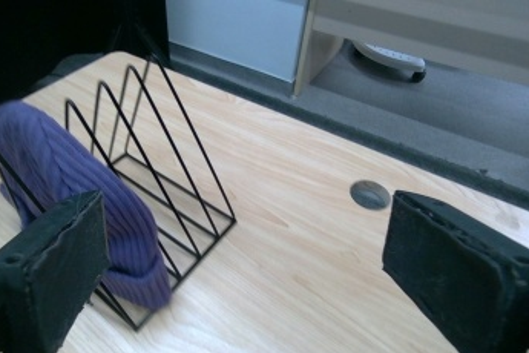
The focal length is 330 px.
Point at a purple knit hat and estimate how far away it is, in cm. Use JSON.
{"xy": [55, 166], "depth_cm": 22.2}
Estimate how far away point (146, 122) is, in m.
0.517
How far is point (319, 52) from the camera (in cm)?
156.9
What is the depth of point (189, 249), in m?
0.363
